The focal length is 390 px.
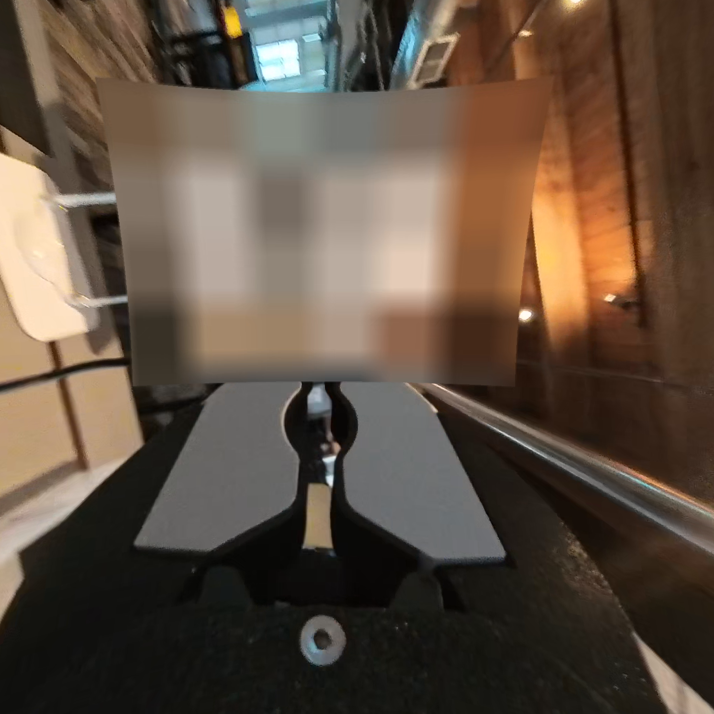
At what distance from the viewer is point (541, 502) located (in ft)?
0.26

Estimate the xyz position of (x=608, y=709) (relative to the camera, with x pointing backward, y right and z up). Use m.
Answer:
(-0.048, 0.029, -0.042)

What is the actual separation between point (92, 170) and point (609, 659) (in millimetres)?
2830

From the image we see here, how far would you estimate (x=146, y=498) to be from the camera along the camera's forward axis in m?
0.07

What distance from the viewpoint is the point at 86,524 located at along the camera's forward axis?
61 millimetres

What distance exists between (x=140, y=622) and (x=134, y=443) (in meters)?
0.68

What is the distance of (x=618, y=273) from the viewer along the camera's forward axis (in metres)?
3.21

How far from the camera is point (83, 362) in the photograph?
1.705 feet

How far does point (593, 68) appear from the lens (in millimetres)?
3117

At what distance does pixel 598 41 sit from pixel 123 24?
143.76 inches

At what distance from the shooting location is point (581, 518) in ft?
9.82

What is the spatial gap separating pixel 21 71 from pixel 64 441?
526 mm

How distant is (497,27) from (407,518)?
17.937ft

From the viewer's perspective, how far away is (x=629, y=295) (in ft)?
10.27

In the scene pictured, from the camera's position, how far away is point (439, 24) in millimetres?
3759

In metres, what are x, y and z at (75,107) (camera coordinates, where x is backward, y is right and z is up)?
(-2.073, -1.611, 1.398)

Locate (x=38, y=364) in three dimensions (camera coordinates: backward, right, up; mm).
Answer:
(-433, -396, -12)
